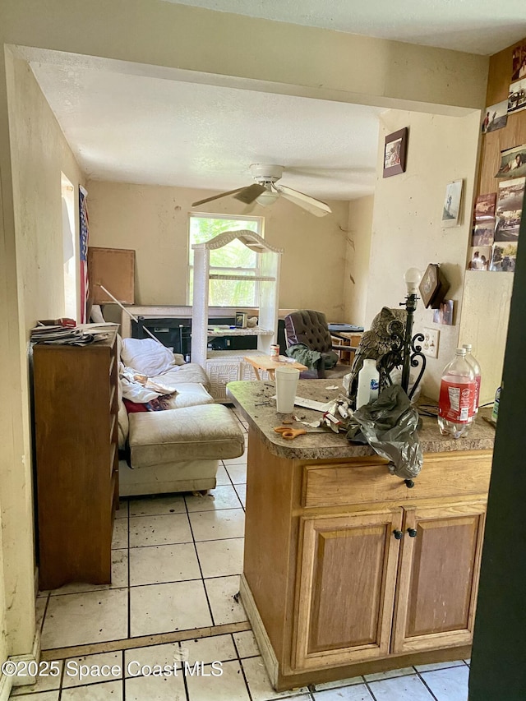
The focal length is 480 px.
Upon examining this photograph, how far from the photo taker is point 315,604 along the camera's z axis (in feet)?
5.25

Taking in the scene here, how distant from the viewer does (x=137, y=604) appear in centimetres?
209

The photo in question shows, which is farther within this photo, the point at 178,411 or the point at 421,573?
the point at 178,411

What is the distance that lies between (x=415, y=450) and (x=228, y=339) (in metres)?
4.20

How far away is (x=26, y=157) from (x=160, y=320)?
3.58 metres

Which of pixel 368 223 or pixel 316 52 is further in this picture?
pixel 368 223

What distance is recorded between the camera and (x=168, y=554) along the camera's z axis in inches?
96.7

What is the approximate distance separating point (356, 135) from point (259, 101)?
2.64ft

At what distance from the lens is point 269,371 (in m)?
4.41

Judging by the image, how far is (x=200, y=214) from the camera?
5.80 metres

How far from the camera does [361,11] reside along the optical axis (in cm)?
150

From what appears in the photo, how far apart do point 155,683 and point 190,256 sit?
15.7ft

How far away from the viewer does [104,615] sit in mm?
2023

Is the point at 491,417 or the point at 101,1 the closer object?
the point at 101,1

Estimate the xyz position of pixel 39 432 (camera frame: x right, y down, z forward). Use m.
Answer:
(-0.95, 0.35, 2.06)

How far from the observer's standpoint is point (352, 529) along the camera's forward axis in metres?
1.60

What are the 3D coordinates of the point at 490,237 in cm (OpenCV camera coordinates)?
(83, -42, 177)

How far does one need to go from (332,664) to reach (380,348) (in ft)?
3.62

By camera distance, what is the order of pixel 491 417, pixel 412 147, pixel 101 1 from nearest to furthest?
pixel 101 1
pixel 491 417
pixel 412 147

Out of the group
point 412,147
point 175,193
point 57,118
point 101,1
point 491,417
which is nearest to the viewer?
point 101,1

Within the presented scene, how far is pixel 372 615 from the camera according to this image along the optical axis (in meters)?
1.67

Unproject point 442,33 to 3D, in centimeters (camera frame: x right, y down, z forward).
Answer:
(61, -107, 163)

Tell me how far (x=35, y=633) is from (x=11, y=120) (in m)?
1.78
